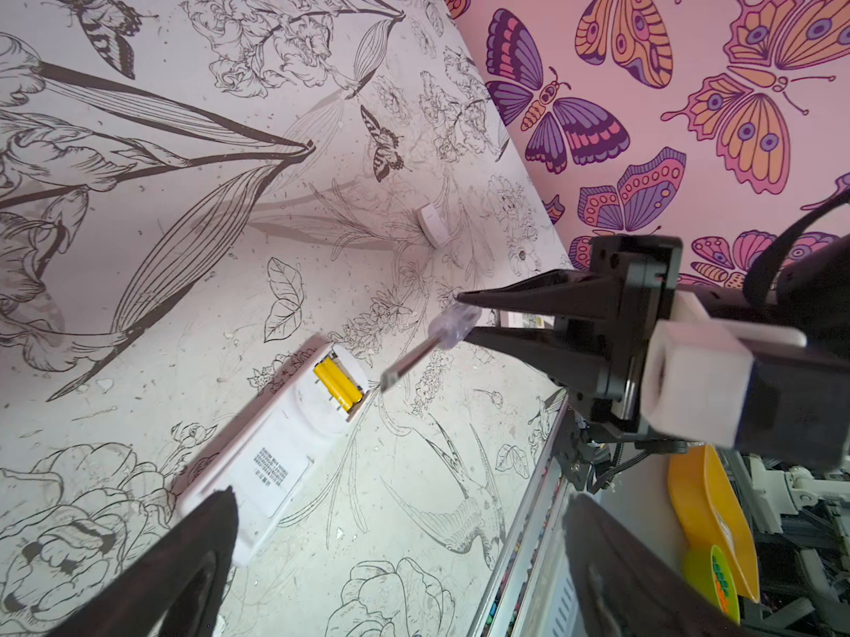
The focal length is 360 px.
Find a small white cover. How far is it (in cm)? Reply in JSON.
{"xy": [433, 223], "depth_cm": 44.2}
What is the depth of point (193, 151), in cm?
27.3
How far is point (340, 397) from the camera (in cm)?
28.2
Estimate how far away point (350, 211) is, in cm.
36.1
